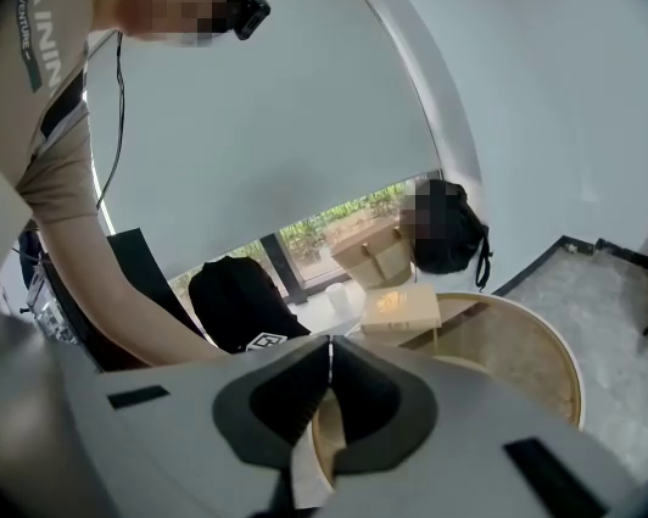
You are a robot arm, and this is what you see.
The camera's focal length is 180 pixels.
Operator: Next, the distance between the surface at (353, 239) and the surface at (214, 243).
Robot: ~61.8 cm
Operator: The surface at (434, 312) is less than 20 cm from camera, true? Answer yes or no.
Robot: no
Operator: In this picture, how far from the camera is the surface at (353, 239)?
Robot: ~72.6 cm
